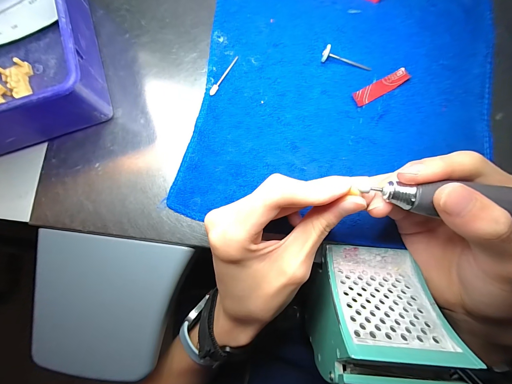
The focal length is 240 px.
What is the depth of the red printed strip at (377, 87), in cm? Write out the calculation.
Opposite edges: (354, 101), (408, 73)
Real span ≈ 5.7 cm
Span in the image = √((408 − 354)² + (101 − 73)²) = 61 px
Distance = focal length × real span / span in the image = 240 × 5.7 / 61 = 22.4 cm
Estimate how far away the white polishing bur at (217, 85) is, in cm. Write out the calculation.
Opposite edges: (236, 56), (210, 95)
Real span ≈ 4.6 cm
Span in the image = √((236 − 210)² + (95 − 56)²) = 47 px
Distance = focal length × real span / span in the image = 240 × 4.6 / 47 = 23.5 cm
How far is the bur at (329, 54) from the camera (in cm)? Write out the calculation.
Opposite edges: (320, 60), (371, 68)
Real span ≈ 4.7 cm
Span in the image = √((371 − 320)² + (68 − 60)²) = 52 px
Distance = focal length × real span / span in the image = 240 × 4.7 / 52 = 21.7 cm
